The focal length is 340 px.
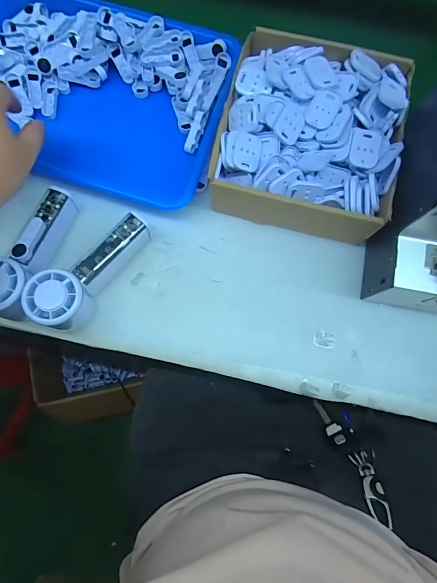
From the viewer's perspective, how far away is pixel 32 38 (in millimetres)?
434

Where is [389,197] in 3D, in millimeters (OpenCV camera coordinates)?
(176, -97, 350)

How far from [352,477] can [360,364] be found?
147 millimetres

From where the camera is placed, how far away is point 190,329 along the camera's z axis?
0.39 m

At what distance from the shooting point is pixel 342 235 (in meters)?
0.39

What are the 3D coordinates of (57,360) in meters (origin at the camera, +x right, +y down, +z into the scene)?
(-0.506, 0.216, 1.065)

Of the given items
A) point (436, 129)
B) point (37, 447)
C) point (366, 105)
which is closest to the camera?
point (436, 129)

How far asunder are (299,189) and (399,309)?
18.7 cm

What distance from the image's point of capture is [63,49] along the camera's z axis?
1.393 feet

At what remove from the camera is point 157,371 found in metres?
0.56

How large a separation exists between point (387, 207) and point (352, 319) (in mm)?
128

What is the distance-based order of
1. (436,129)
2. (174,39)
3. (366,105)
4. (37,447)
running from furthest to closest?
(37,447), (174,39), (366,105), (436,129)

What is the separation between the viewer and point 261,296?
0.39 meters

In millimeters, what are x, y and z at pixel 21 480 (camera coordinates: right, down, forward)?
(-483, 462, 830)

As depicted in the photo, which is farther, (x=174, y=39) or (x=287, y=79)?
(x=174, y=39)

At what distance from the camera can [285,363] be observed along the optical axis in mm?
380

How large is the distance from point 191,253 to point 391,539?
1.246 ft

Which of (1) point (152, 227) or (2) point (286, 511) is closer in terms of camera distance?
(2) point (286, 511)

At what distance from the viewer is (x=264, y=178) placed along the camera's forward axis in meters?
0.35

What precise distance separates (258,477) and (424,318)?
0.872ft

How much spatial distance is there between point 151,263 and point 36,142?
0.17 m

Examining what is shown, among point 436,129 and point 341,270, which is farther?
point 341,270

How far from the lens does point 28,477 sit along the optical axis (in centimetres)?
83.5
